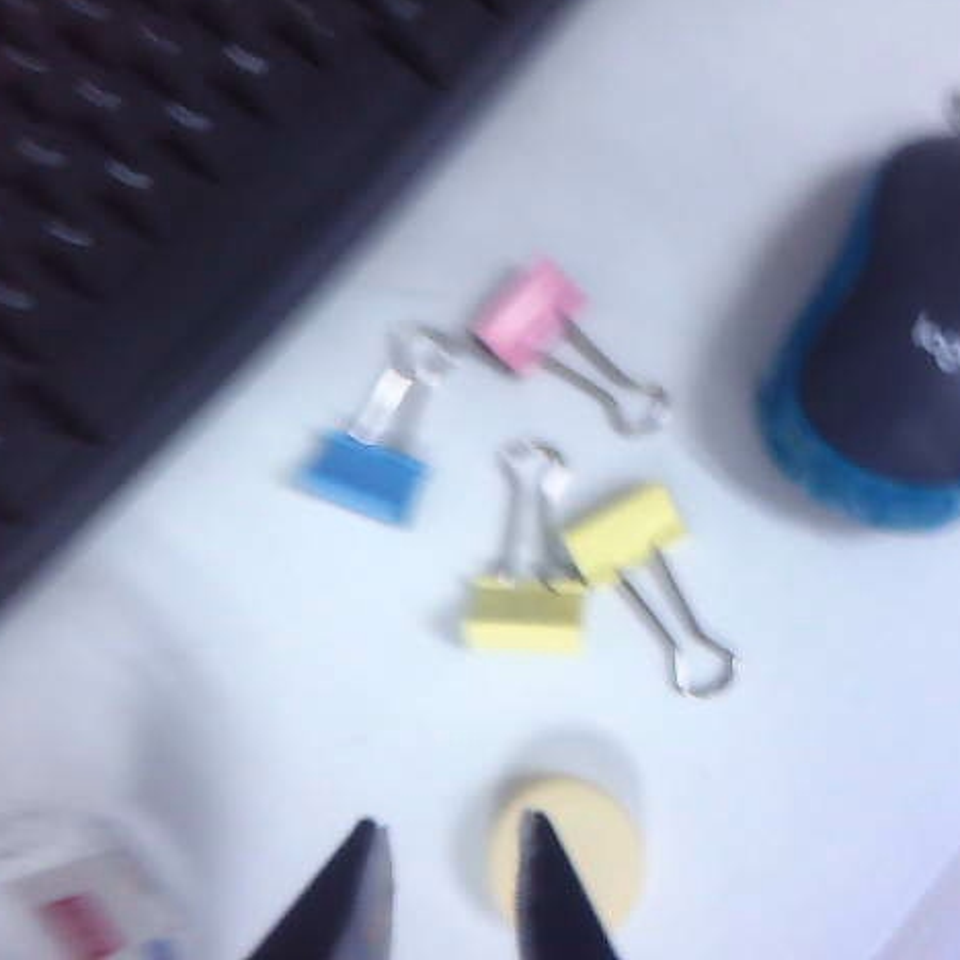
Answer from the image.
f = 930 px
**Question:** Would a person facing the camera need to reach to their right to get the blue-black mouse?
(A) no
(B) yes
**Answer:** (A)

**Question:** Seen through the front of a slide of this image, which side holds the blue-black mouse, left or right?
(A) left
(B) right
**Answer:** (B)

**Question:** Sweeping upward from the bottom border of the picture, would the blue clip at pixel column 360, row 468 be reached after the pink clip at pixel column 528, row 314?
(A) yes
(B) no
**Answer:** (B)

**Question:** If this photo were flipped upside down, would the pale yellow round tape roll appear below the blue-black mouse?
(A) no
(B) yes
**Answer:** (A)

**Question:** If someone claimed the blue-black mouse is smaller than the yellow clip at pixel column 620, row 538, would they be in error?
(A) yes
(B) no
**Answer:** (A)

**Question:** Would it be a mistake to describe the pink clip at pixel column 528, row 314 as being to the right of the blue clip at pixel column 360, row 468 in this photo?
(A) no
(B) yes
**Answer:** (A)

